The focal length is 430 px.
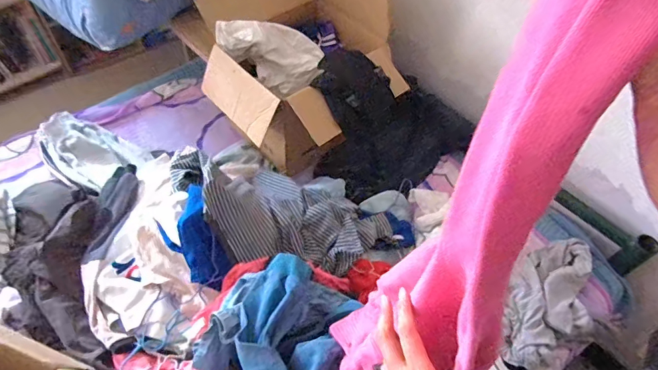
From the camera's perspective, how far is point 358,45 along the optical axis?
1289 mm

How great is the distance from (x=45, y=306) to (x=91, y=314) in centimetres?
9.2

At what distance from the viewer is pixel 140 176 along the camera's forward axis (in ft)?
3.836

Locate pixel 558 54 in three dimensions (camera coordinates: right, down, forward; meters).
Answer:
(0.101, -0.057, 0.187)

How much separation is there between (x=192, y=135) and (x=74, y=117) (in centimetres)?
34.8

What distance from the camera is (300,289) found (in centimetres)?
86.3

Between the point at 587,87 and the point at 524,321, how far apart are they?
1038 millimetres

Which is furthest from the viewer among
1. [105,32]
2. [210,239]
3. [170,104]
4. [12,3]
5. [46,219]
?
[12,3]

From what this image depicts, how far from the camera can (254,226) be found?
989 millimetres

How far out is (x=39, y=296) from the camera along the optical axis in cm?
92.8

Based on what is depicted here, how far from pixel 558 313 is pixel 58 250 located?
1217 mm

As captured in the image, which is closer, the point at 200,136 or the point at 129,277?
the point at 129,277

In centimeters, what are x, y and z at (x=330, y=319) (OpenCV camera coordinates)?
(0.2, 27.9, 88.2)

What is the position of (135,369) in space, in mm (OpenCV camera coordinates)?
(-405, 387, 892)

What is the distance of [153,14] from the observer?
1300mm

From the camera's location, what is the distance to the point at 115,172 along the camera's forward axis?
116.7cm

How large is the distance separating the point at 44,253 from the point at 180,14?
0.798m

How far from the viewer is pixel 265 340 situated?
0.774 m

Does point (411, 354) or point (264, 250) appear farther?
point (264, 250)

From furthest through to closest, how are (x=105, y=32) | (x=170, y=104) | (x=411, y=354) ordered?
(x=170, y=104) → (x=105, y=32) → (x=411, y=354)

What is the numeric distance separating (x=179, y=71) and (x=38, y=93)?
0.980 m

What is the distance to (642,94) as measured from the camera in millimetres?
195

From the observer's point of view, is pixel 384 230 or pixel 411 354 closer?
pixel 411 354
